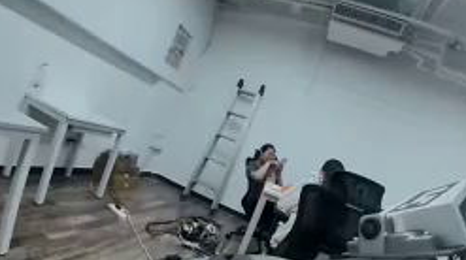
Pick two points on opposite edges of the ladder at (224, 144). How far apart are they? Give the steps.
Actual size ≈ 157.7 cm
Edge pixels: (204, 189), (250, 90)
Size in pixels = √((250 − 204)² + (189 − 90)²) = 109 px
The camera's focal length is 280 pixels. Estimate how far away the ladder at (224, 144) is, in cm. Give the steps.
Distance from the camera = focal length × actual size / size in pixels = 280 × 157.7 / 109 = 405.1 cm
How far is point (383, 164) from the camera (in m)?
3.516
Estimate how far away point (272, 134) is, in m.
3.914
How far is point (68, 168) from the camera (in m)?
2.735
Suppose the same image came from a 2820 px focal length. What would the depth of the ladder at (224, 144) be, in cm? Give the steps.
Distance from the camera = focal length × actual size / size in pixels = 2820 × 157.7 / 109 = 4079.9 cm
